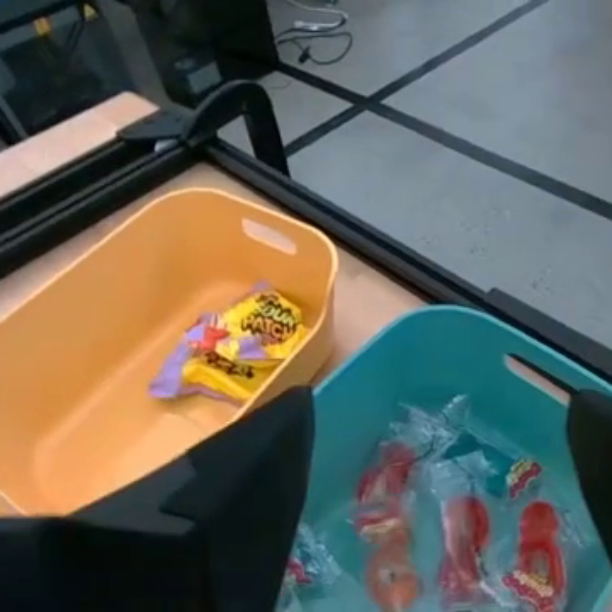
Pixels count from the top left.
the yellow bin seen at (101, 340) from gripper fingertips	11.9 inches.
